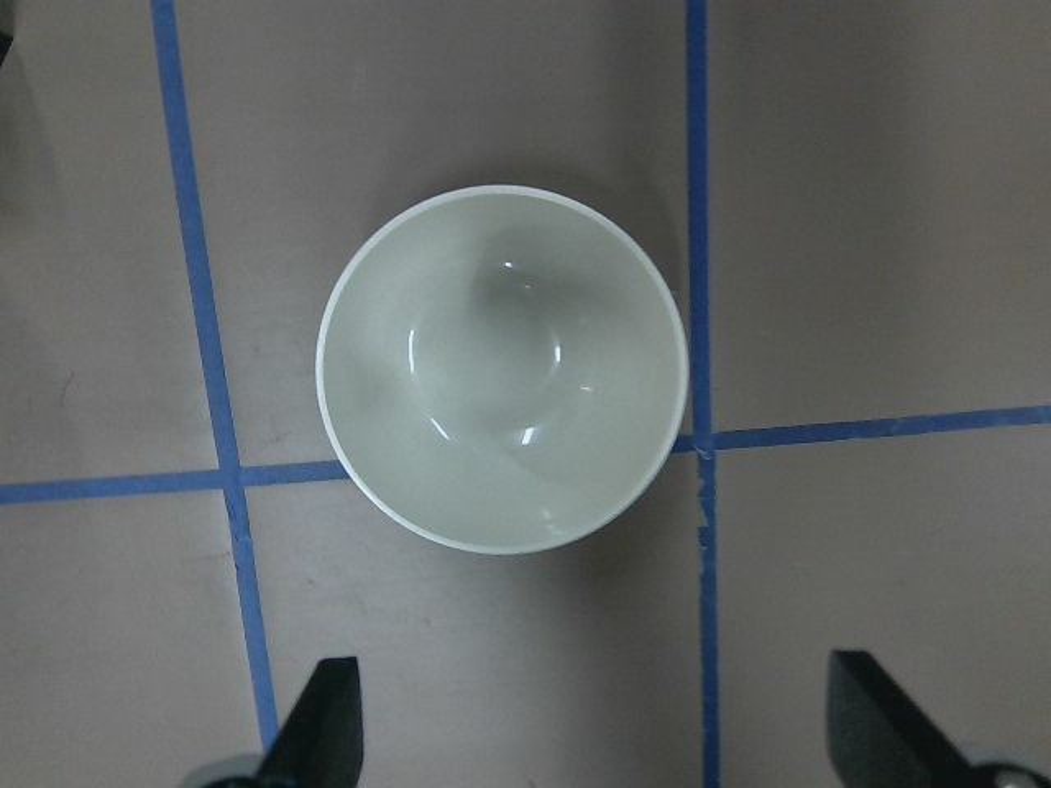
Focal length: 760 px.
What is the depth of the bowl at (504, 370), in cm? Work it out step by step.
True span ≈ 13.7 cm
Edges: (317, 369), (687, 369)
Span in pixels = 687 - 317 = 370 px
Depth = focal length × true span / span in pixels = 760 × 13.7 / 370 = 28.1 cm
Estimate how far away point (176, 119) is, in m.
0.274
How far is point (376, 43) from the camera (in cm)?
27.7
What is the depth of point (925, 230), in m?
0.317
